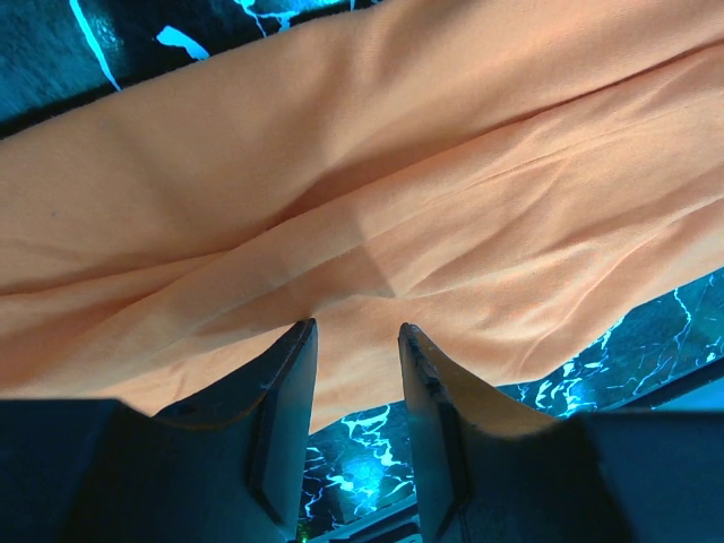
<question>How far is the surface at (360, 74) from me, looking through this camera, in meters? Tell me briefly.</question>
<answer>The surface at (360, 74) is at a depth of 0.104 m.</answer>
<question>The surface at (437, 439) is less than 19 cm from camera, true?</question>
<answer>Yes</answer>
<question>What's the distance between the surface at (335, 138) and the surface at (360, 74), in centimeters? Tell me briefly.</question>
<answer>Taking depth into account, the surface at (335, 138) and the surface at (360, 74) are 1.7 cm apart.</answer>
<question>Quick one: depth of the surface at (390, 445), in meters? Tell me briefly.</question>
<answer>The distance between the lens and the surface at (390, 445) is 0.264 m.</answer>
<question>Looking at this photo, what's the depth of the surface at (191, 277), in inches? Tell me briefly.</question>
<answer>In camera coordinates, the surface at (191, 277) has a depth of 5.0 in.</answer>
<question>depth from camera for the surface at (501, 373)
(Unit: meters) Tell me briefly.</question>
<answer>Along the camera's viewing axis, the surface at (501, 373) is 0.201 m out.</answer>
